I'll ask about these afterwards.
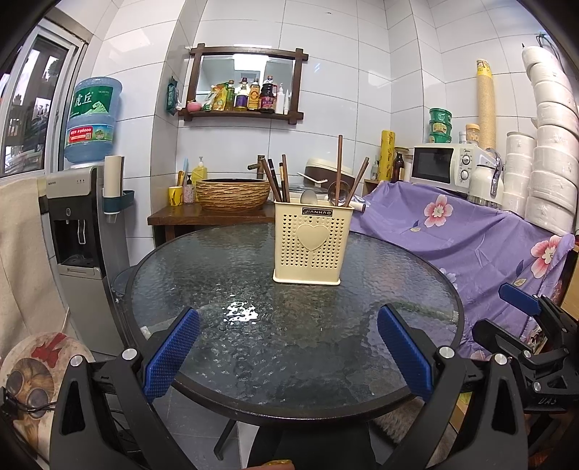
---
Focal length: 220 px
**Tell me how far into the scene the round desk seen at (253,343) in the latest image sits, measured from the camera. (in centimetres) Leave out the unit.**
27.1

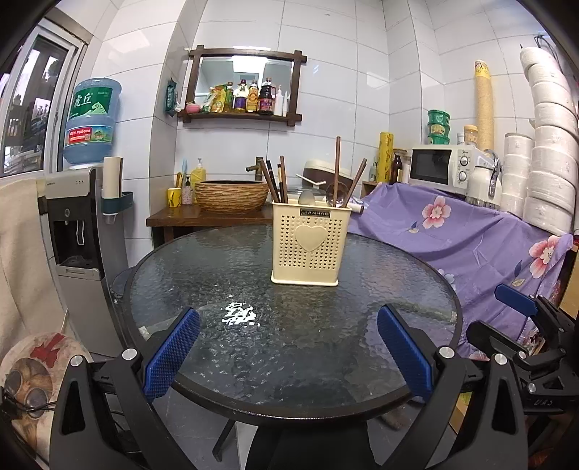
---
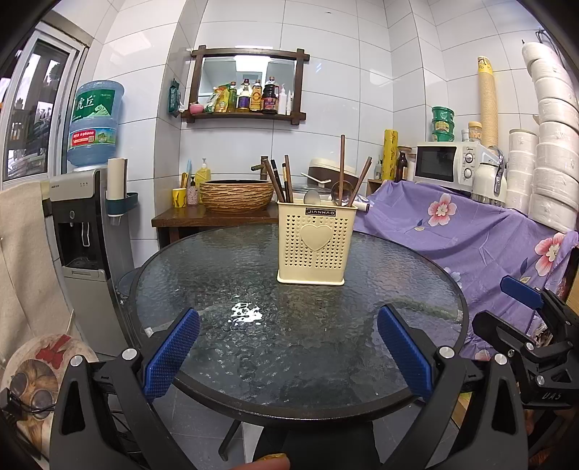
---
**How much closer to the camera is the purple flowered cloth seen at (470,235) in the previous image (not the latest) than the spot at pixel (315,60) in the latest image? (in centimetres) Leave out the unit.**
52.5

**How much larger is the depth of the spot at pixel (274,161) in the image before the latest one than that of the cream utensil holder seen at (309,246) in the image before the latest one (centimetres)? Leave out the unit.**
94.9

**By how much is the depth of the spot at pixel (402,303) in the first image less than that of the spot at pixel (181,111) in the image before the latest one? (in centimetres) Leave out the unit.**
68.9

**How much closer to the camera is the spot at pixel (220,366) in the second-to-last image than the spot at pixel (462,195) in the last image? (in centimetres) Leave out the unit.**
54.1

